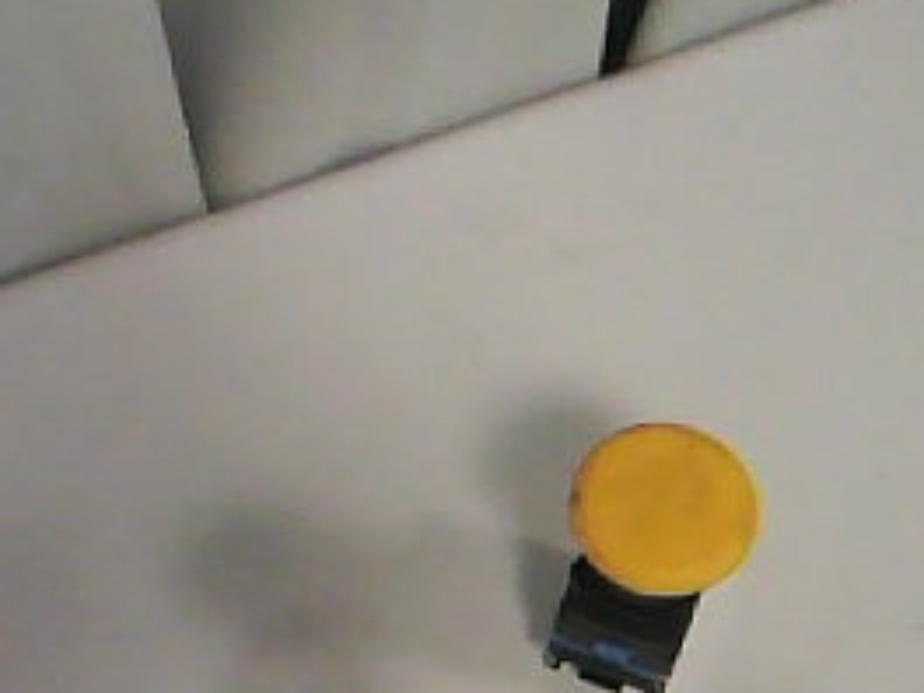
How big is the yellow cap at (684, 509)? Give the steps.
Actual size ≈ 3.8 cm
Edges: (572, 509), (757, 509)
Apparent size = 757 - 572 = 185 px
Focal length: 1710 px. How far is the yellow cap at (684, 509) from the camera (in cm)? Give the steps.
Distance = focal length × actual size / apparent size = 1710 × 3.8 / 185 = 35.1 cm
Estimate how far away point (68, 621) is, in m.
0.422
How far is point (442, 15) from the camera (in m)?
0.424
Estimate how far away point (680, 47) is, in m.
0.489
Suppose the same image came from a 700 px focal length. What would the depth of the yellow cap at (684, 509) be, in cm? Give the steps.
Distance = focal length × actual size / apparent size = 700 × 3.8 / 185 = 14.4 cm
